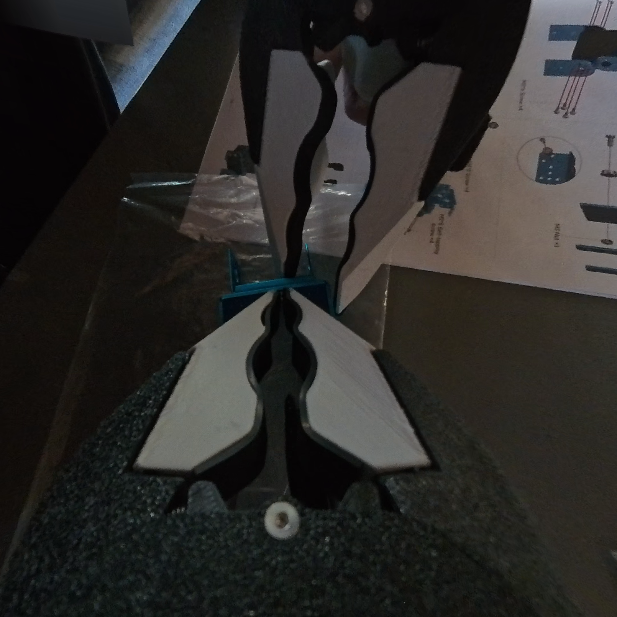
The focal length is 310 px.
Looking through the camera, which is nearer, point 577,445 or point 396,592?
point 396,592

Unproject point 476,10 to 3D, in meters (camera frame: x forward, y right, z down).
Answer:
(0.100, 0.048, -0.087)

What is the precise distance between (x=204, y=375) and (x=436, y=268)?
5.66 inches

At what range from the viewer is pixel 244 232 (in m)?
0.19

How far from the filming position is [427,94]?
110 millimetres

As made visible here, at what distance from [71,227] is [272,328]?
178mm

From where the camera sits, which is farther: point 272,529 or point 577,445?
point 577,445

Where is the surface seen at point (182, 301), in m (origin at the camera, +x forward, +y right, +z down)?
(0.180, -0.078, -0.003)

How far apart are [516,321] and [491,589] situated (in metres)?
0.15

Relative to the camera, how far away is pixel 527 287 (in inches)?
6.84

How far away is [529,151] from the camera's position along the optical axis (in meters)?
0.20

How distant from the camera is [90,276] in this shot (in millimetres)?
188

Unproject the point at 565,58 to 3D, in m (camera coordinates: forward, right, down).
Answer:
(0.214, 0.157, -0.154)

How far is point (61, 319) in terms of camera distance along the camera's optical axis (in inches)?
7.10

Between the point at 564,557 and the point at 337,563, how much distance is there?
155 millimetres

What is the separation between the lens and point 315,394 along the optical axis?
79 millimetres

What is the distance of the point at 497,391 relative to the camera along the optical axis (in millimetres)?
159

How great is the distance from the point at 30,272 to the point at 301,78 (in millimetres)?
204

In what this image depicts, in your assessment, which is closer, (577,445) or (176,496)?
(176,496)

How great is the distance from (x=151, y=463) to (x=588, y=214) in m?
0.24

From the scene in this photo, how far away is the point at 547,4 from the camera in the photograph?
226 mm
